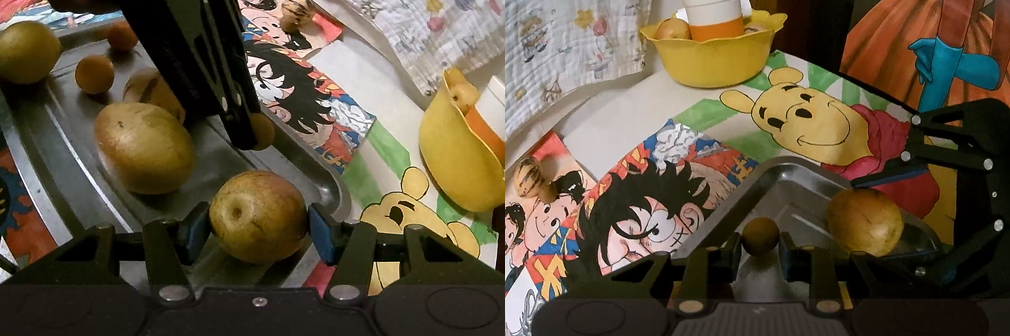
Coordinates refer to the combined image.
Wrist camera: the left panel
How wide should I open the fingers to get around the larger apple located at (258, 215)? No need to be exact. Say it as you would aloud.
Four centimetres.
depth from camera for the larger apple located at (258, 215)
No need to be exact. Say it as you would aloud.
Twelve centimetres.
